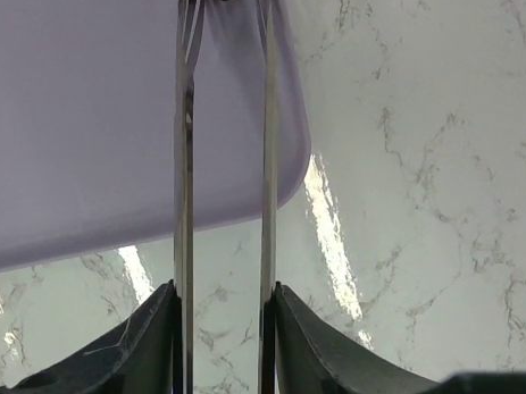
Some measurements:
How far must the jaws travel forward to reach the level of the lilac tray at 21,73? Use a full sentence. The forward distance from the fingertips along the gripper's axis to the lilac tray at 21,73 is 4.8 in.
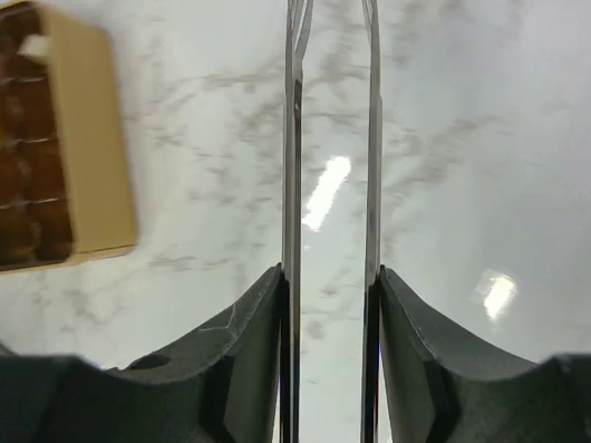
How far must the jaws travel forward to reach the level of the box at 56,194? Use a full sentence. The forward distance from the fingertips along the gripper's axis to the box at 56,194 is 5.6 in.
